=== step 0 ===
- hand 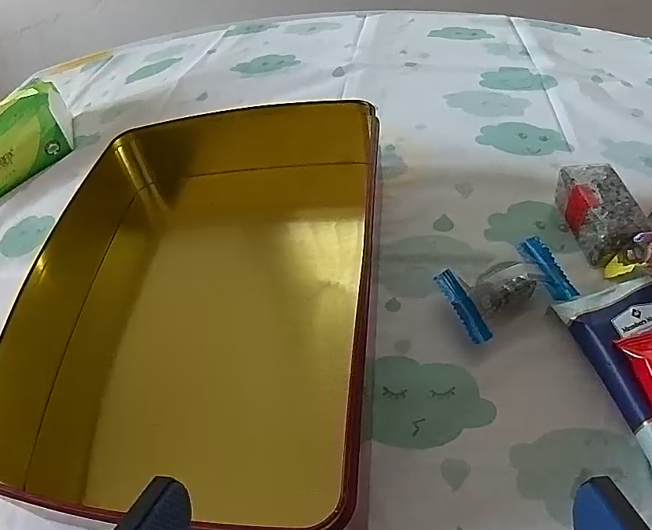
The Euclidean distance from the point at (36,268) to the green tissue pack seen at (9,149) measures 229 mm.
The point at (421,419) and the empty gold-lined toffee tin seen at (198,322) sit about 126 mm from each other.
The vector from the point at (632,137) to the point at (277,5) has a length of 1070 mm.
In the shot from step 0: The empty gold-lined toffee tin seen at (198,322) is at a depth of 248 mm.
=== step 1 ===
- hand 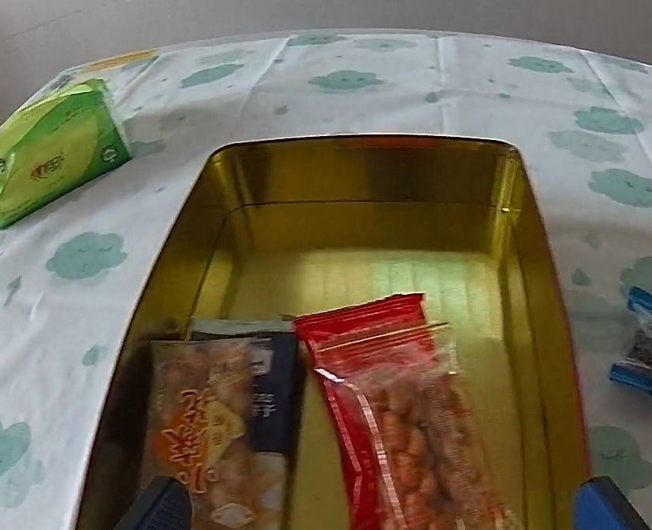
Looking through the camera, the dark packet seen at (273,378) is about 203 mm away.
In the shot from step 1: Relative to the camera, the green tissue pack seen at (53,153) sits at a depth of 343 mm.
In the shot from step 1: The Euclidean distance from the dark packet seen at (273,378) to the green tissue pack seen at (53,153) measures 283 mm.
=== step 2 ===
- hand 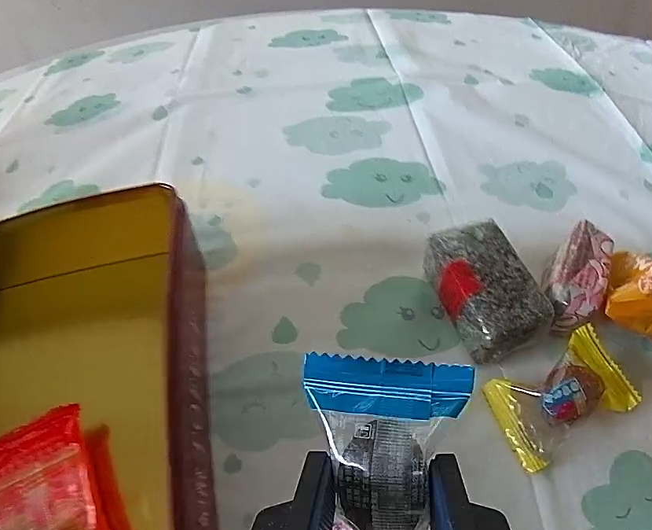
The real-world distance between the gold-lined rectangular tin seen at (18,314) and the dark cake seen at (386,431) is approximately 222 mm.
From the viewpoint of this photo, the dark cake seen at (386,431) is 112 mm away.
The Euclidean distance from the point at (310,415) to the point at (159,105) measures 273 mm.
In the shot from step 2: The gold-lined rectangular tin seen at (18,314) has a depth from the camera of 230 mm.
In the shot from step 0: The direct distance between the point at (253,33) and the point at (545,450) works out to 533 mm.
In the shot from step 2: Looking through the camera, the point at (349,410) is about 116 mm away.
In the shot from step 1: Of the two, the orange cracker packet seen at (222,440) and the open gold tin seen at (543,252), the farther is the open gold tin.
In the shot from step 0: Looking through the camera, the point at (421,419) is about 193 mm away.
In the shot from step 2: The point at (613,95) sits 358 mm from the camera.
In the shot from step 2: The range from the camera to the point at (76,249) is 228 mm.
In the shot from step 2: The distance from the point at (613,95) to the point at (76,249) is 425 mm.
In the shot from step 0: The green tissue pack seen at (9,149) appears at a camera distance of 371 mm.
